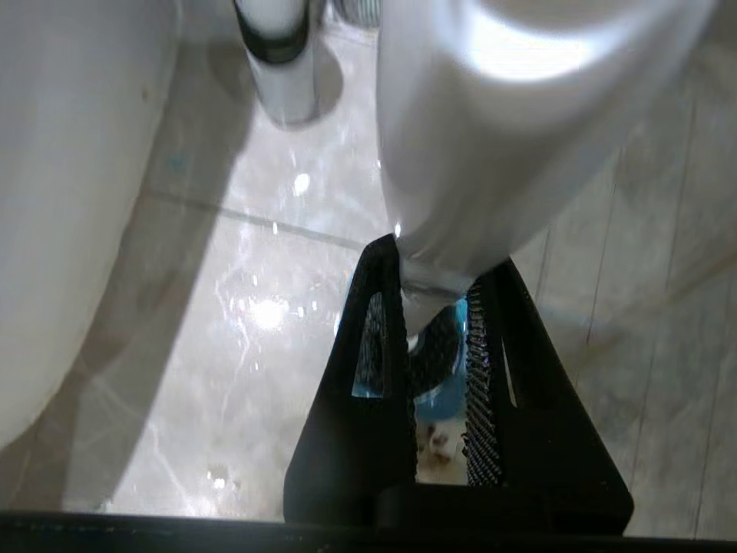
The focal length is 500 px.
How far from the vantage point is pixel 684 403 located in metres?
0.54

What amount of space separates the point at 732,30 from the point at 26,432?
902 mm

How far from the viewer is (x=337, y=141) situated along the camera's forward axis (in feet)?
1.84

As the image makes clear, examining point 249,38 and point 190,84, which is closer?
point 249,38

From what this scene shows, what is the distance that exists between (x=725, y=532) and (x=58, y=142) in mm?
753

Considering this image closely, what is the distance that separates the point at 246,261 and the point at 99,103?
198mm

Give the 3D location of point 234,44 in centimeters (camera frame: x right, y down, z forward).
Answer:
(-15.2, -26.5, 56.7)

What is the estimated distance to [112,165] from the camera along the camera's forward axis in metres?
0.48

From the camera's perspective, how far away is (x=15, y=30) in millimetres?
323

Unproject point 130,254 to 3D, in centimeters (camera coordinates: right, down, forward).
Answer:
(-25.1, -2.4, 53.2)

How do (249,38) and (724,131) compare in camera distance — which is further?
(724,131)

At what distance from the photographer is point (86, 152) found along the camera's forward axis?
432 millimetres

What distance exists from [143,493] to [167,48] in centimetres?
46.8

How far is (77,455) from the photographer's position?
500mm

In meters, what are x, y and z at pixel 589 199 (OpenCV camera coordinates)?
(0.252, -0.089, 0.555)

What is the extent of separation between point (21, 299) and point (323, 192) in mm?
295

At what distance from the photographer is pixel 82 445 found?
1.645 feet

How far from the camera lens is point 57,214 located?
0.41 m

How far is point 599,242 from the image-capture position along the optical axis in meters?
0.55

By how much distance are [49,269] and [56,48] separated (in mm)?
174

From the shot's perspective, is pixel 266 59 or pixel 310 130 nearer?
pixel 266 59
